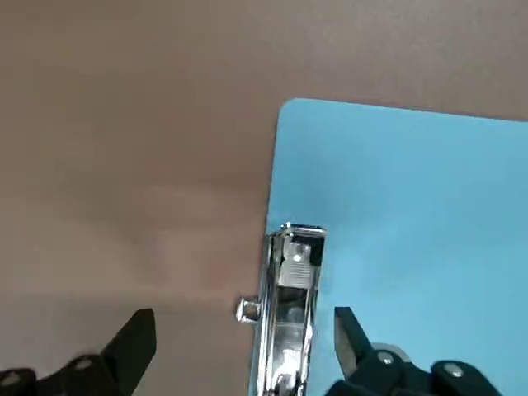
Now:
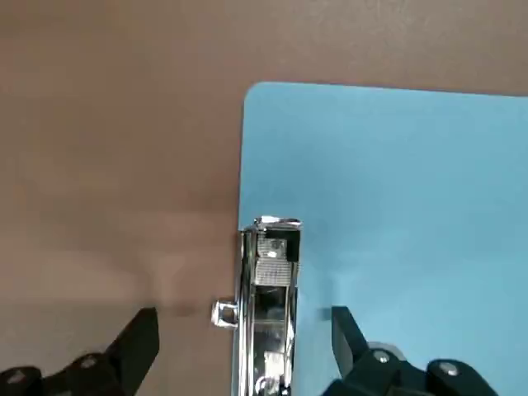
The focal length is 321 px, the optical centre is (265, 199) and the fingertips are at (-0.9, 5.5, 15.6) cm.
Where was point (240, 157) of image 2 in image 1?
[272, 167]
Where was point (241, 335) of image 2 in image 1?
[263, 332]
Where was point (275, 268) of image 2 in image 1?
[298, 271]
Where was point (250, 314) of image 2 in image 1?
[272, 312]
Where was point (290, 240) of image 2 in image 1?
[314, 246]
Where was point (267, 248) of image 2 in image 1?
[292, 252]
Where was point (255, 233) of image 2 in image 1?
[282, 238]
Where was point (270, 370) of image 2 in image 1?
[287, 366]
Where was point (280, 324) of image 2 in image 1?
[300, 323]
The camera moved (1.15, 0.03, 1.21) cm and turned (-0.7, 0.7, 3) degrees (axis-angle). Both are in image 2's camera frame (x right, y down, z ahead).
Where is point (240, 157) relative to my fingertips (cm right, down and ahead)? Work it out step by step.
In image 1: (272, 167)
Lens distortion: small
With the camera's turn undone = (272, 167) rotated by (0.7, -0.7, -3) degrees = (266, 163)
Disparity in x = 266 - 240 = 26 px
Pixels from centre = 266 - 265 = 1 px
Depth = (focal length * move right - pixels from centre * move ahead) / disparity = (321 * 1.15 - 1 * 1.21) / 26 = (369.15 - 1.21) / 26 = 367.94 / 26 = 14.2 cm
Right of the camera = (x - centre x) * depth / focal length = (240 - 265) * 14.2 / 321 = -1.1 cm
Down from the camera = (y - centre y) * depth / focal length = (157 - 199) * 14.2 / 321 = -1.9 cm
From the fingertips = (right, down, depth) - fingertips = (-1.1, -1.9, 14.2) - (-0.9, 5.5, 15.6) = (-0.2, -7.4, -1.4) cm
Between the fingers? no
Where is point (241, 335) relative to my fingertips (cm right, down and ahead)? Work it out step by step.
In image 1: (263, 332)
Lens distortion: small
With the camera's turn undone = (263, 332) rotated by (0.7, -0.7, -3) degrees = (266, 327)
Disparity in x = 266 - 241 = 25 px
Pixels from centre = 266 - 265 = 1 px
Depth = (focal length * move right - pixels from centre * move ahead) / disparity = (321 * 1.15 - 1 * 1.21) / 25 = (369.15 - 1.21) / 25 = 367.94 / 25 = 14.7 cm
Right of the camera = (x - centre x) * depth / focal length = (241 - 265) * 14.7 / 321 = -1.1 cm
Down from the camera = (y - centre y) * depth / focal length = (335 - 199) * 14.7 / 321 = 6.2 cm
From the fingertips = (right, down, depth) - fingertips = (-1.1, 6.2, 14.7) - (-0.9, 5.5, 15.6) = (-0.2, 0.7, -0.9) cm
Between the fingers? yes
